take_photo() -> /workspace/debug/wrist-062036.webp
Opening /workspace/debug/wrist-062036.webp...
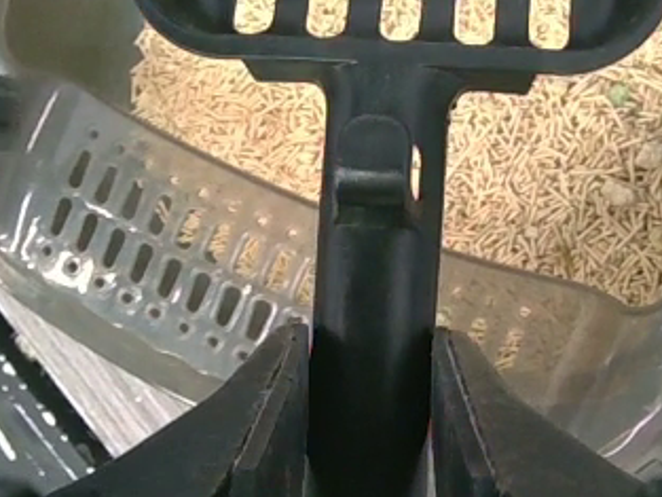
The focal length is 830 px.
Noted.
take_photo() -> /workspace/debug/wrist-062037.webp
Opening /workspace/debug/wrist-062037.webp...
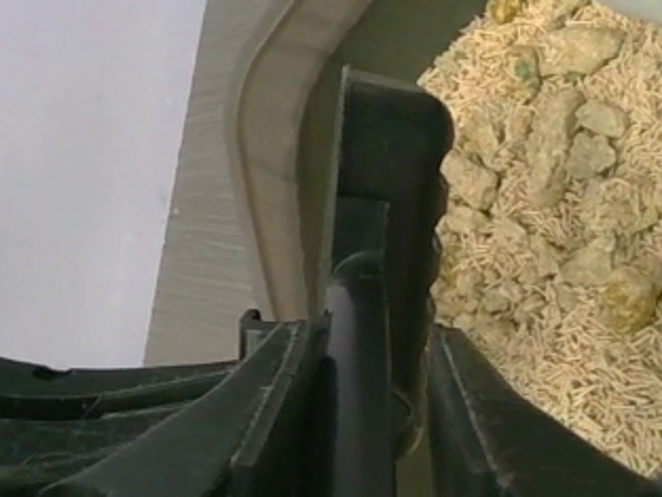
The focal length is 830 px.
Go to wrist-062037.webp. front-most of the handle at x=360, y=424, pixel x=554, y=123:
the handle at x=360, y=424
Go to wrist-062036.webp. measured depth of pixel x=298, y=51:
0.151 m
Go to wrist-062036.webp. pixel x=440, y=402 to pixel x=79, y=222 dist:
0.170 m
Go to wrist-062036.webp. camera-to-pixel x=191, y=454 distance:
0.089 m
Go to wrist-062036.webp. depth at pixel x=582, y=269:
0.275 m
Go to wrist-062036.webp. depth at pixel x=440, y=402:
0.117 m
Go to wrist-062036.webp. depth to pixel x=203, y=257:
0.248 m
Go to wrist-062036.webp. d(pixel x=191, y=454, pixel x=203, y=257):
0.162 m
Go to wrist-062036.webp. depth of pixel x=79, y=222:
0.257 m
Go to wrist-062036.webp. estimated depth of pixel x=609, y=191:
0.269 m
